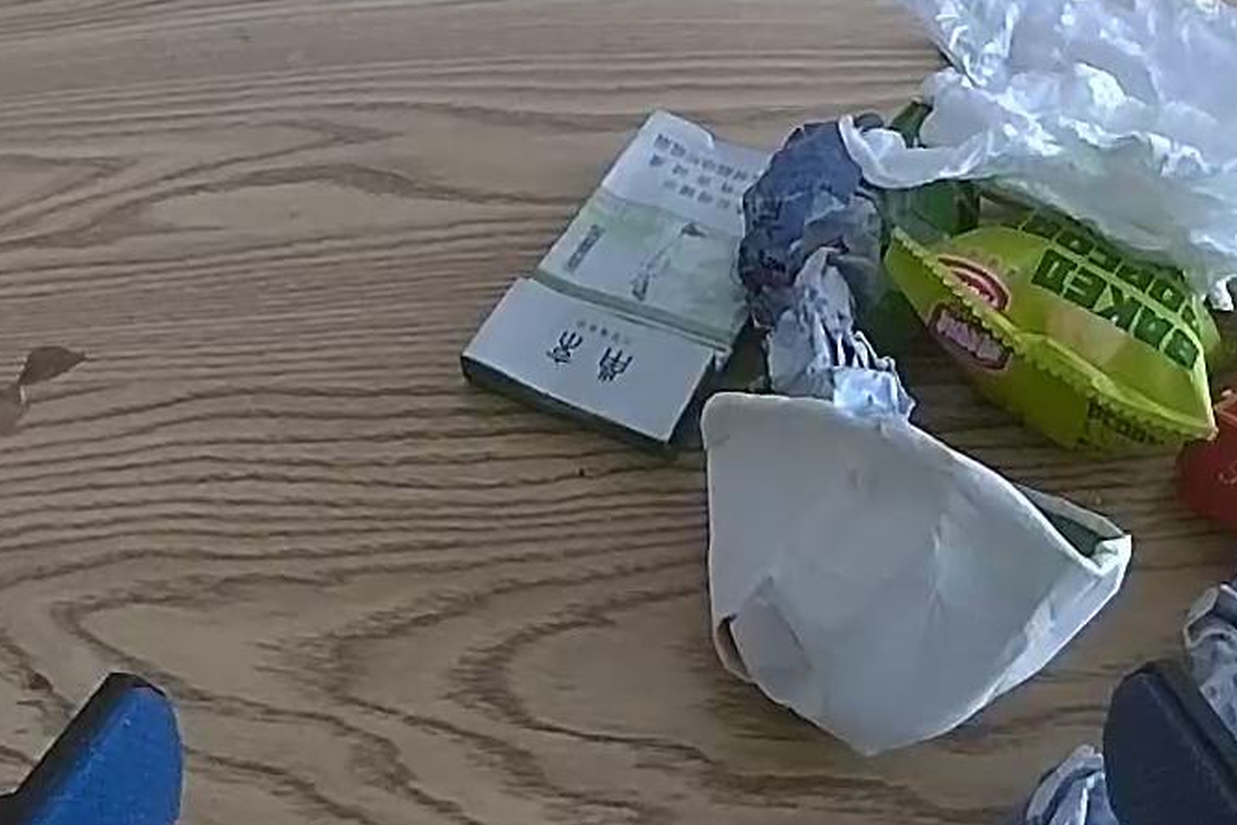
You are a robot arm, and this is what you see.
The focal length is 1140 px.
Question: How is the green snack packet positioned relative to the camera? Give its x, y, z in centimetres, where the axes are x right, y down, z forward.
Answer: (9.3, -0.6, 22.8)

